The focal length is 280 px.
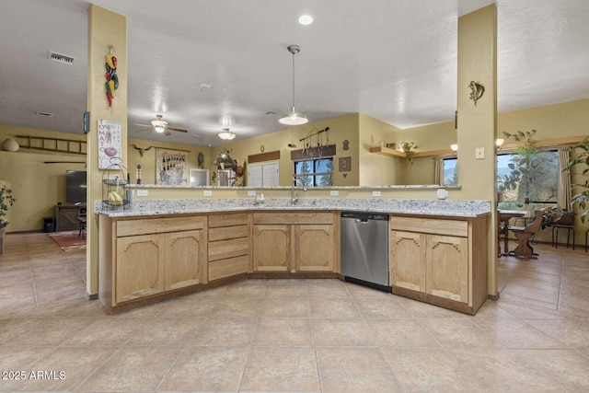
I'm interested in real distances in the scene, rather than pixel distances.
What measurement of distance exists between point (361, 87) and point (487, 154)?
268 cm

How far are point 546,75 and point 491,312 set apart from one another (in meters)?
3.89

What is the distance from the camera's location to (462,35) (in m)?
2.81

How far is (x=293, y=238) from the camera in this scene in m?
3.35

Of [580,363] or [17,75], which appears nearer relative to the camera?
[580,363]

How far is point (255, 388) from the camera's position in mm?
1461

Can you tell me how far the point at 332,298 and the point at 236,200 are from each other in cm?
175

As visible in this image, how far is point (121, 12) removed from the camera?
273 centimetres

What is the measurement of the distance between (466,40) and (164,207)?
3.53 metres

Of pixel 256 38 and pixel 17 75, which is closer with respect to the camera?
pixel 256 38

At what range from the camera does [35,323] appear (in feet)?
7.19

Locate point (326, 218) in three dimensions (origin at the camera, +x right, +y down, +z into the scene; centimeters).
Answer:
(38, 26, 332)

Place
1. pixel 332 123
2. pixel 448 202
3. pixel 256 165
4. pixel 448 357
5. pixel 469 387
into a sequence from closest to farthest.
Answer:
pixel 469 387
pixel 448 357
pixel 448 202
pixel 332 123
pixel 256 165

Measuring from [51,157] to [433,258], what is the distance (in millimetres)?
9396

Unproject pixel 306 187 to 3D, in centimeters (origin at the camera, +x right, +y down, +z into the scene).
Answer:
(16, -13, 392)

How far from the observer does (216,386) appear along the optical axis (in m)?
1.48

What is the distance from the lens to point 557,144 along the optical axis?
5.43 metres

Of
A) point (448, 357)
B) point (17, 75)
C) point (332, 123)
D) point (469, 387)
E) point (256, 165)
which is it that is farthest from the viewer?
point (256, 165)

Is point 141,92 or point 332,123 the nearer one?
point 141,92

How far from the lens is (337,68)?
4.05 m

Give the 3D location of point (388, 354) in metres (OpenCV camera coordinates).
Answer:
(0.60, 1.00, 1.77)

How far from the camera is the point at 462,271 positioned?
2.35 metres

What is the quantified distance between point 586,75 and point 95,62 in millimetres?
6449
